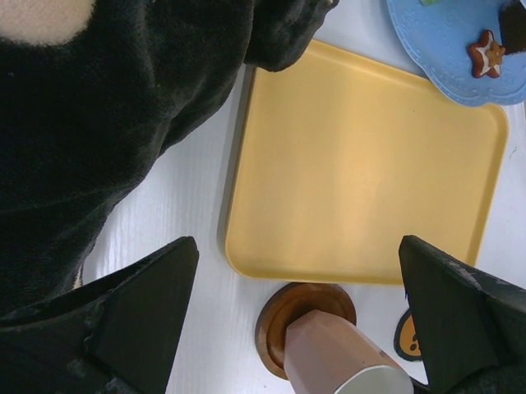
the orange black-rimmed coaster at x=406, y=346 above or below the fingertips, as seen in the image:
below
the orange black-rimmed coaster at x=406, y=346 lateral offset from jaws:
right 13 cm
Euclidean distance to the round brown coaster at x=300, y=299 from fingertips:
22 cm
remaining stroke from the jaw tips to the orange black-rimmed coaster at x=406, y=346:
5 cm
